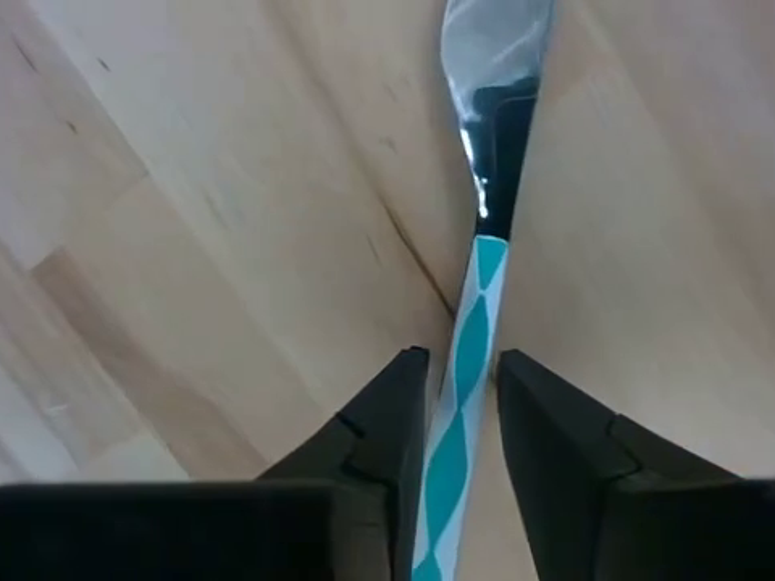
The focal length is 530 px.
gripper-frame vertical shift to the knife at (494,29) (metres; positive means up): 0.067
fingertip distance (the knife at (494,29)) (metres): 0.067
